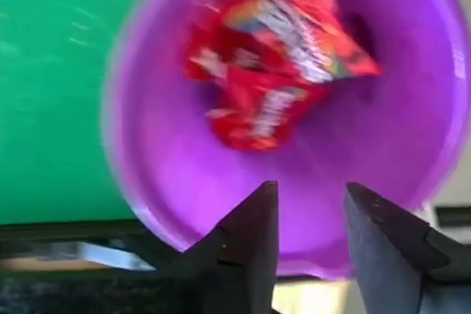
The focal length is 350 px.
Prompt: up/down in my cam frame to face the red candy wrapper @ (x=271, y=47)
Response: up

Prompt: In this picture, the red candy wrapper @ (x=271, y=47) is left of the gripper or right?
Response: left

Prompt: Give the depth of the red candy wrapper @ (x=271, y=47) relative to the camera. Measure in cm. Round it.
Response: 19 centimetres

